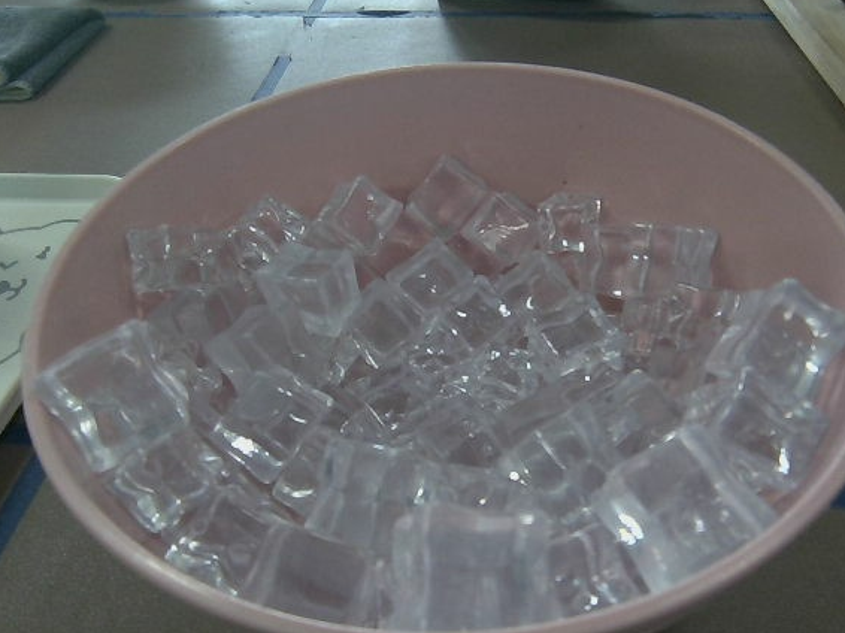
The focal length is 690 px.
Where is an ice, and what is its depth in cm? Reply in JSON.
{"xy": [117, 403], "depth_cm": 14.9}
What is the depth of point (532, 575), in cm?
12.8
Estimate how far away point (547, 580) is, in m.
0.13
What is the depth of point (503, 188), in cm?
25.4
